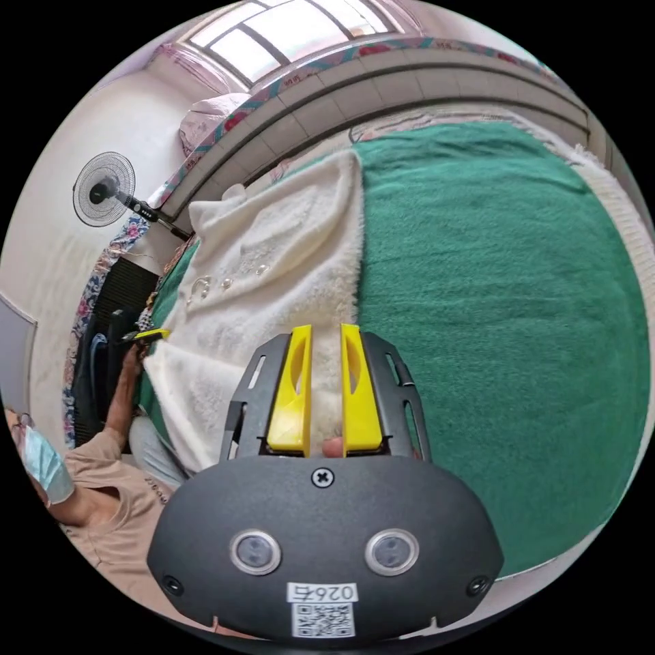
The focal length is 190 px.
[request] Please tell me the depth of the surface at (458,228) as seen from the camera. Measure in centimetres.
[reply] It's 19.0 cm away.
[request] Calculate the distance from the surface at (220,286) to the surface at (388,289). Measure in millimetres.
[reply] ~375 mm
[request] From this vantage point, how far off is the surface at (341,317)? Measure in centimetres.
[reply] It's 20.7 cm away.
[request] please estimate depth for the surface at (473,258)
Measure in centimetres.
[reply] The surface at (473,258) sits about 17.4 cm away.
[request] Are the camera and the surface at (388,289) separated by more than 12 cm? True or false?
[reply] True
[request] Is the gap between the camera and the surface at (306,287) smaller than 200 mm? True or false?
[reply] False
